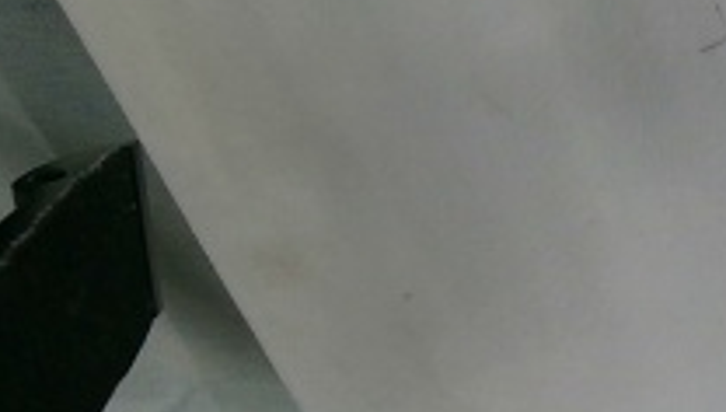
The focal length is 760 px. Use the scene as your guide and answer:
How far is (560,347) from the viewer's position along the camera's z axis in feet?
0.495

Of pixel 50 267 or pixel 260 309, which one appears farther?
pixel 260 309

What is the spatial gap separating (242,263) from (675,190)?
8.3 cm

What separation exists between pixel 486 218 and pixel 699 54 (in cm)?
4.8

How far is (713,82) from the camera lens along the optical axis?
0.128m

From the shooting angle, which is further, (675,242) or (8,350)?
(675,242)

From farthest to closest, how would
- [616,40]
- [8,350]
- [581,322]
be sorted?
[581,322]
[616,40]
[8,350]

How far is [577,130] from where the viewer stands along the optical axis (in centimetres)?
13.4

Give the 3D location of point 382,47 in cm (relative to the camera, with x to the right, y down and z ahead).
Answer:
(0.4, -2.8, 13.1)

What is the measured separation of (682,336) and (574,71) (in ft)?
0.193

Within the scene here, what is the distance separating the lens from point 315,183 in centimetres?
14.2

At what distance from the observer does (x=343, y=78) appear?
134 millimetres

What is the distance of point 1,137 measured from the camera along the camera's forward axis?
0.228 m

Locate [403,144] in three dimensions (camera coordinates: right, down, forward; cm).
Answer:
(0.8, -1.1, 13.8)

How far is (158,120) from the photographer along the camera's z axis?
0.140 m

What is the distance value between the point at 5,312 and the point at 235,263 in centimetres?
7.8

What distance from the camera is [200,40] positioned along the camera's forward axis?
13.4 centimetres

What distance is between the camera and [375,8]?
0.129 metres

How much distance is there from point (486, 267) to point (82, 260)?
0.081m

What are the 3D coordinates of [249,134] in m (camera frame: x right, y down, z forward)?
(-0.020, -0.013, 0.140)

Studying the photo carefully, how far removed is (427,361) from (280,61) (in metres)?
0.066

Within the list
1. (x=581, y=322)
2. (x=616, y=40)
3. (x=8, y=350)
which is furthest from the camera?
(x=581, y=322)

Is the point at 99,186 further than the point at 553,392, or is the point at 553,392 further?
the point at 553,392
